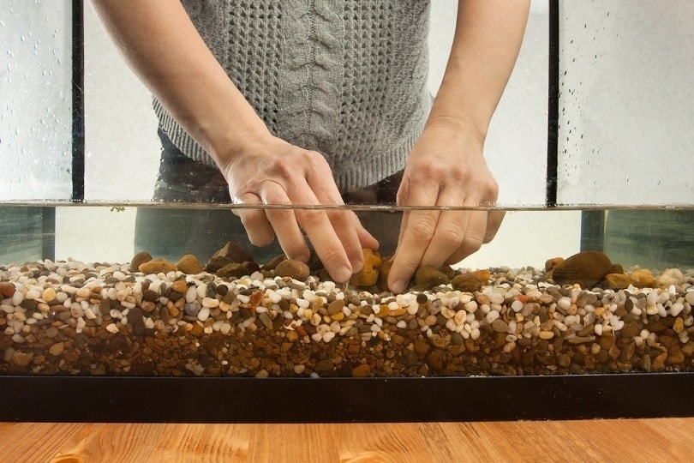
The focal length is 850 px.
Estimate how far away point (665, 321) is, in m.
0.810
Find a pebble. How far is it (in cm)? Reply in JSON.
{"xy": [583, 269], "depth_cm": 80.1}
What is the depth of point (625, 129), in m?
1.099
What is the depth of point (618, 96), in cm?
110.5
